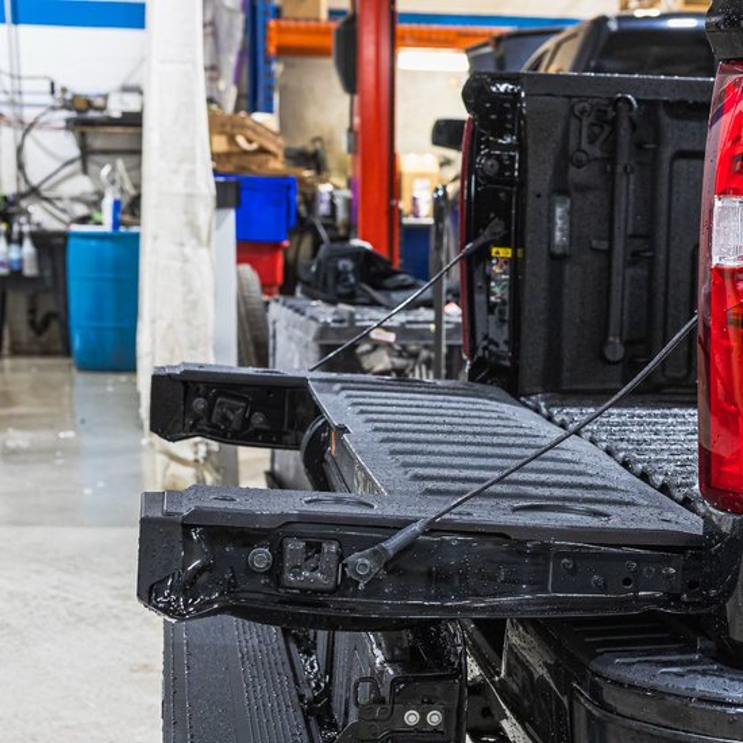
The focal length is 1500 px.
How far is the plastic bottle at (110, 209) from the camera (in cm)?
1194.5
